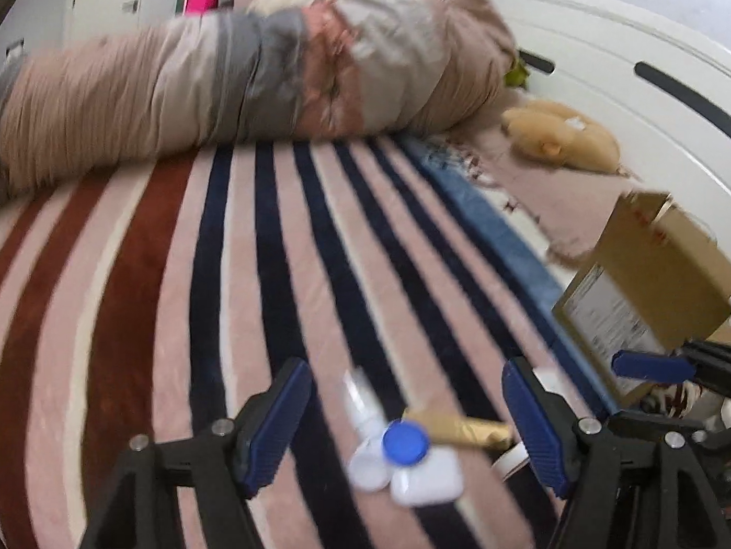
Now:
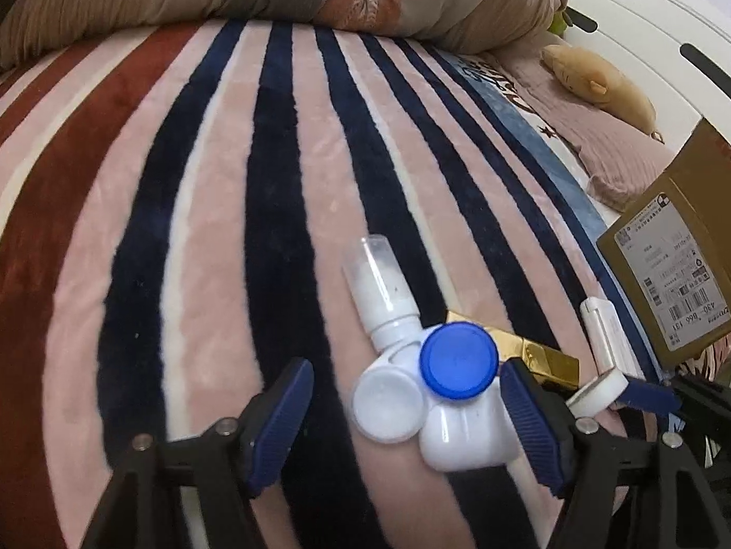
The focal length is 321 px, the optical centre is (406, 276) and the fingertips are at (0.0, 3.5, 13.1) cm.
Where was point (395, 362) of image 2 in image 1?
[370, 446]
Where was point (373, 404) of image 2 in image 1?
[359, 471]
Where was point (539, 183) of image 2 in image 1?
[496, 270]
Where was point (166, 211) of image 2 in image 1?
[216, 364]
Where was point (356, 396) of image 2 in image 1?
[350, 467]
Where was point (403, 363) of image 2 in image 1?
[374, 447]
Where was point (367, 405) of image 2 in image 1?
[357, 471]
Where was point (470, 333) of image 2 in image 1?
[410, 429]
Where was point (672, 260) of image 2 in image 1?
[612, 320]
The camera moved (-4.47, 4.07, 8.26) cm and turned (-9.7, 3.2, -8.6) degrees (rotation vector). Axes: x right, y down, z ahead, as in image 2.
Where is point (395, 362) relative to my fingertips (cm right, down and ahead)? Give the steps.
In image 1: (370, 446)
Lens distortion: too large to triangulate
Depth ≈ 12.0 cm
Right of the camera = (x − centre x) × depth ÷ focal length = (395 − 406) × 12.0 ÷ 321 = -0.4 cm
Down from the camera = (y − centre y) × depth ÷ focal length = (362 − 276) × 12.0 ÷ 321 = 3.2 cm
From the fingertips = (right, down, depth) − fingertips = (-0.4, 3.2, 12.0) − (0.0, 3.5, 13.1) = (-0.4, -0.3, -1.1) cm
Between the fingers? yes
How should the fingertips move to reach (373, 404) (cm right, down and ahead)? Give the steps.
In image 1: (359, 471)
Lens distortion: too large to triangulate
Depth ≈ 11.1 cm
Right of the camera ≈ -1.2 cm
Down from the camera ≈ 4.7 cm
From the fingertips = (right, down, depth) − fingertips = (-1.2, 4.7, 11.1) − (0.0, 3.5, 13.1) = (-1.2, 1.2, -2.0) cm
Between the fingers? yes
